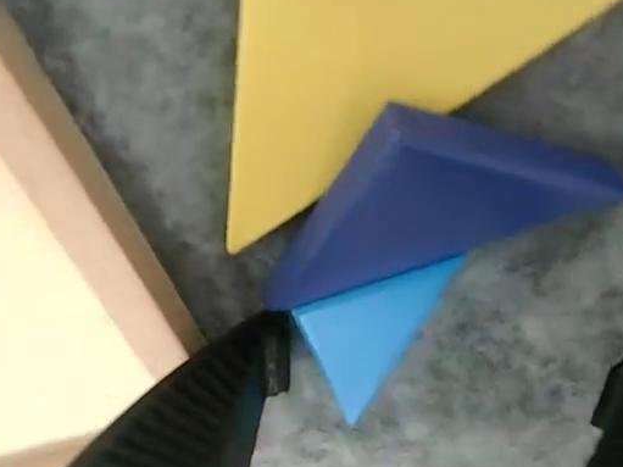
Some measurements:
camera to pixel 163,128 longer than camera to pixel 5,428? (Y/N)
N
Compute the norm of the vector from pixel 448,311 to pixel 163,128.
0.066 metres
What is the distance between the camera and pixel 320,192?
0.095 metres
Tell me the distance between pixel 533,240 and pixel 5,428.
0.126 metres
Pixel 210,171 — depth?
0.100 metres
